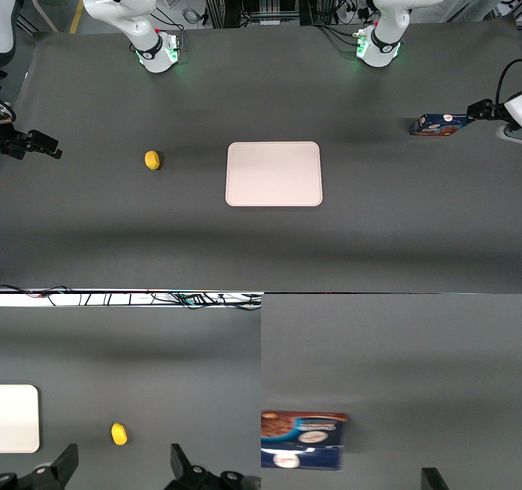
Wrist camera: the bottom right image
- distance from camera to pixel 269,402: 45.7 cm
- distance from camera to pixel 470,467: 54.7 cm
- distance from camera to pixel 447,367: 47.3 cm
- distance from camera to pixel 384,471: 53.4 cm
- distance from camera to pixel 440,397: 48.9 cm
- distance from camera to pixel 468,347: 46.6 cm
